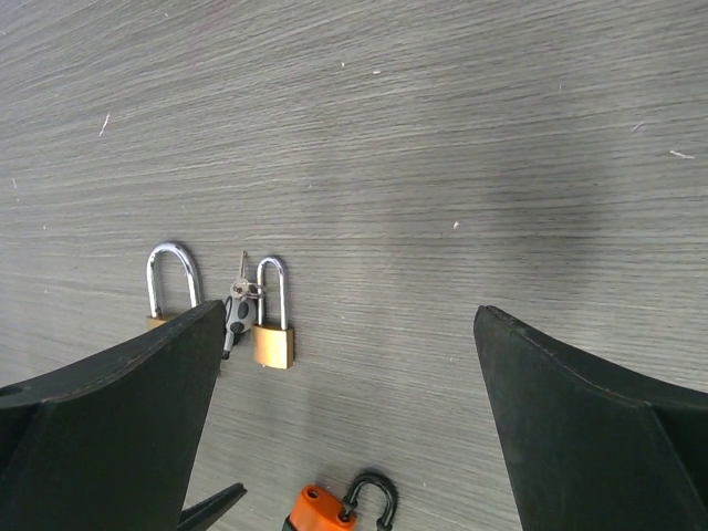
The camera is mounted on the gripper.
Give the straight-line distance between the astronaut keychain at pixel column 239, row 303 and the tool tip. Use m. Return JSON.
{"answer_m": 0.153}
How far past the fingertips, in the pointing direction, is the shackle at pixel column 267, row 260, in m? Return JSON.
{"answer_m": 0.102}
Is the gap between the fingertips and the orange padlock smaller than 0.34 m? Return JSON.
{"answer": true}
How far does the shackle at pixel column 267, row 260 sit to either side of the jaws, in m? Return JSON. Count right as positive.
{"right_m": -0.056}
